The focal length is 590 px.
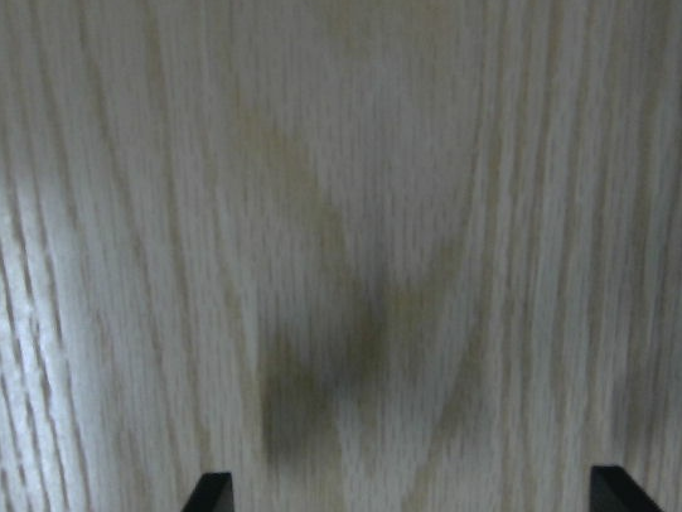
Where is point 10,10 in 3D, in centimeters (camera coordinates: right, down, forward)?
(-8.6, -6.4, 15.8)

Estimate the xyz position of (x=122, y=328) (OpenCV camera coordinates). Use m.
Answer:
(-0.064, 0.021, 0.174)

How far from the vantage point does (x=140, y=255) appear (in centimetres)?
17.0

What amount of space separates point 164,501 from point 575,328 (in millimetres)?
139

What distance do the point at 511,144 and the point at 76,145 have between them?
0.398 ft

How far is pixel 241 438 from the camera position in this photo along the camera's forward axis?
181 mm

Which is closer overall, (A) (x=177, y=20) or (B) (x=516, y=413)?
(A) (x=177, y=20)

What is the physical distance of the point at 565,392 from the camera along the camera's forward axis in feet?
0.59

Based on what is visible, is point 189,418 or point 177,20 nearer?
point 177,20

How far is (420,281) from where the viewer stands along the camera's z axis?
6.84 inches

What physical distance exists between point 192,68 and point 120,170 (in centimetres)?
3.4

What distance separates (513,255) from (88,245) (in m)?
0.12

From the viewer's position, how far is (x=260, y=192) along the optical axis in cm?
16.8

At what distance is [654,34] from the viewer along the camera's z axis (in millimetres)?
161

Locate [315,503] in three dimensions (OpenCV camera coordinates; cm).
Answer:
(-0.8, 7.9, 18.6)

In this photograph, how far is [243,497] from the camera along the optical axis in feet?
0.61

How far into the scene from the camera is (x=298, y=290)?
0.569ft

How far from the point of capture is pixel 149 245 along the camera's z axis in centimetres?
17.0

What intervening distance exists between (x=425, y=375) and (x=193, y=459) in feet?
0.25

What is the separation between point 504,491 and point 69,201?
15.9 centimetres
